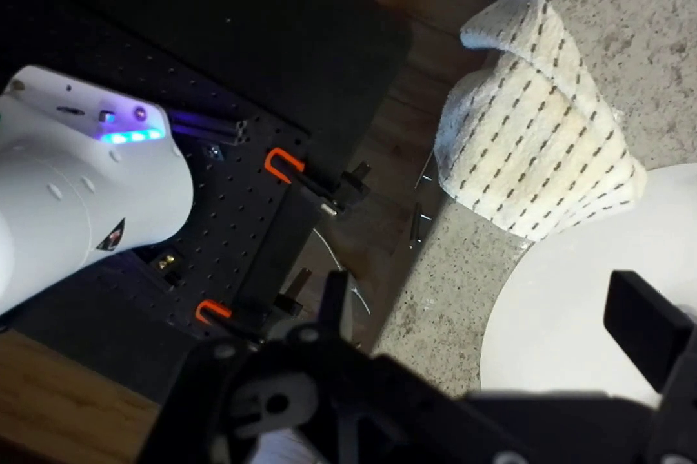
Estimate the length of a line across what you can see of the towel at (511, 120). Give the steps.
Real size ≈ 23.8 cm
Edges: (461, 29), (569, 226)
Size in the image = √((569 - 461)² + (226 - 29)²) = 225 px
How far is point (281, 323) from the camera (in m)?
0.596
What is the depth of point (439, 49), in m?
1.216
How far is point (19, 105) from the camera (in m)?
0.437
